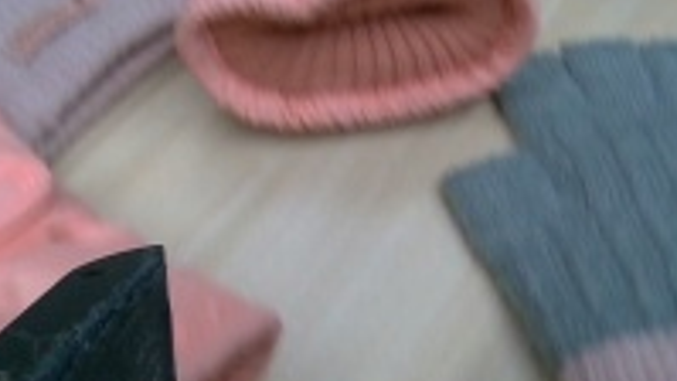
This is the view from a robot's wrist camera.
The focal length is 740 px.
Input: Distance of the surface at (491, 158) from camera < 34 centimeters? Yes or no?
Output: yes
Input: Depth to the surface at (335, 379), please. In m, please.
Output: 0.178 meters
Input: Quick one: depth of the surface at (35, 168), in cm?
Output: 16.9 centimeters
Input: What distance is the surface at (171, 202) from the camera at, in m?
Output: 0.208 meters
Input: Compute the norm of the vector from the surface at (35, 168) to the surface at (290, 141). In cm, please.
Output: 7.5 centimeters
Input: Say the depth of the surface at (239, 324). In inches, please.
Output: 5.8 inches
